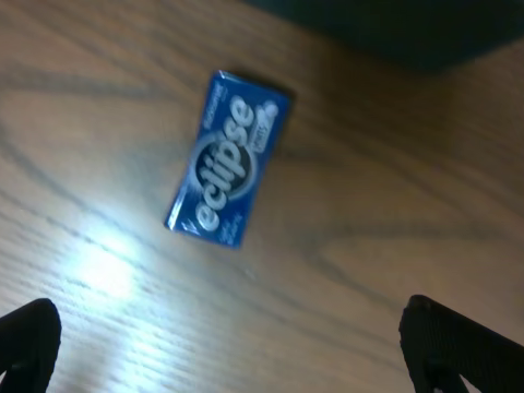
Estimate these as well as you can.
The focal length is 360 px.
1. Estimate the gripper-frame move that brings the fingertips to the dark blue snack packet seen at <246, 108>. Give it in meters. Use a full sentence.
The fingertips will meet the dark blue snack packet seen at <246, 108> after a gripper-frame move of 0.008 m to the right, 0.040 m up and 0.093 m forward.
